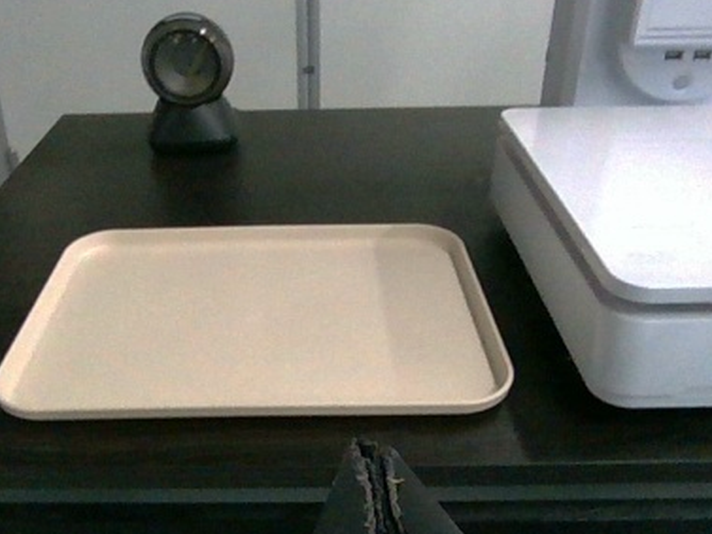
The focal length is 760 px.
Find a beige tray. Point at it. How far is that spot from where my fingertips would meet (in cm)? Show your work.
Where the fingertips would meet: at (366, 462), depth: about 10.0 cm
Beige tray: at (269, 321), depth: about 51.2 cm
Forward = object depth - fingertip depth = 51.2 - 10.0 = 41.2 cm
Right of the fingertips: about -2.9 cm
Down from the fingertips: about -0.2 cm
Straight-line distance = sqrt(forward^2 + right^2 + down^2) = sqrt(41.2^2 + (-2.9)^2 + (-0.2)^2) = 41.3 cm
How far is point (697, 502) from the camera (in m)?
0.400
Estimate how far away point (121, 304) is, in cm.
53.5
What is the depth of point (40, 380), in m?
0.461
